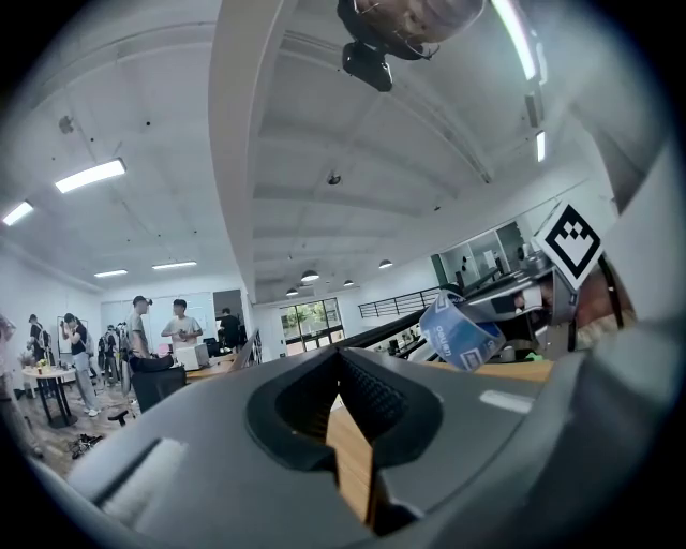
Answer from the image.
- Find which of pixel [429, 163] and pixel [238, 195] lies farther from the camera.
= pixel [429, 163]
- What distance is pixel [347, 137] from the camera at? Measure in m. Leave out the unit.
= 2.20
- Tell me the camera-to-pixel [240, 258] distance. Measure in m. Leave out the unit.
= 2.55
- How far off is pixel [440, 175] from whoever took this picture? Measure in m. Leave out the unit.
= 3.38
